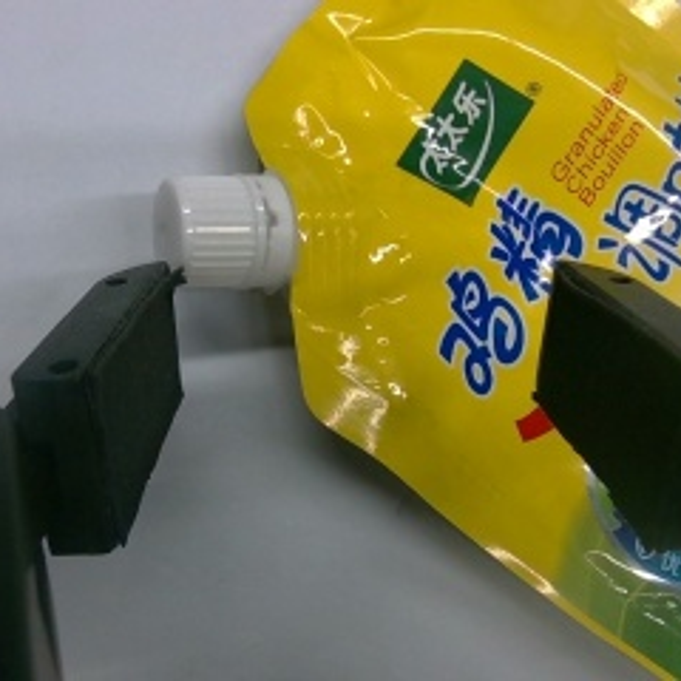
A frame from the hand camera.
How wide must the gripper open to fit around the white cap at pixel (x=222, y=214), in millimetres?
~25 millimetres

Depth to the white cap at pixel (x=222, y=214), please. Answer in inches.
~4.2 inches

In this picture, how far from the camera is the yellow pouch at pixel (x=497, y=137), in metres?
~0.139 metres

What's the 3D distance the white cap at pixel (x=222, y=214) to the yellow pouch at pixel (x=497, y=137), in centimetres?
~7.0 centimetres

